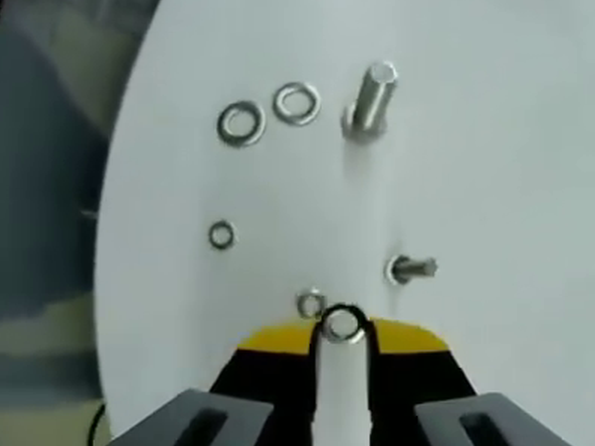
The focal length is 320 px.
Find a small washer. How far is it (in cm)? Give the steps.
Location: (293, 89)
Opposite edges: (274, 104), (319, 104)
Size in the image = 319 - 274 = 45 px
Actual size ≈ 3.4 cm
Depth = focal length * actual size / size in the image = 320 * 3.4 / 45 = 24.2 cm
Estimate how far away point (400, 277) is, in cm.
19.5
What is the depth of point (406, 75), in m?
0.246
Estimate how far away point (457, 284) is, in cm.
20.3
